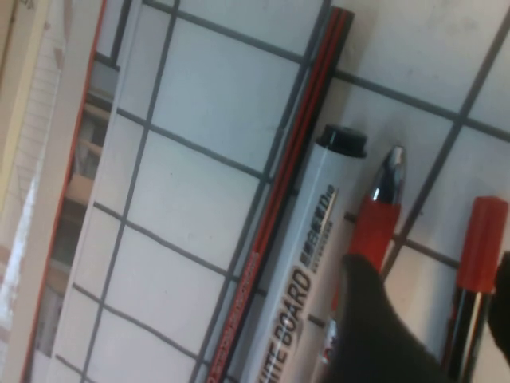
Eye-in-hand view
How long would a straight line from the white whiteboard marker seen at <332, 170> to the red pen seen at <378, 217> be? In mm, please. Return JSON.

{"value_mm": 21}

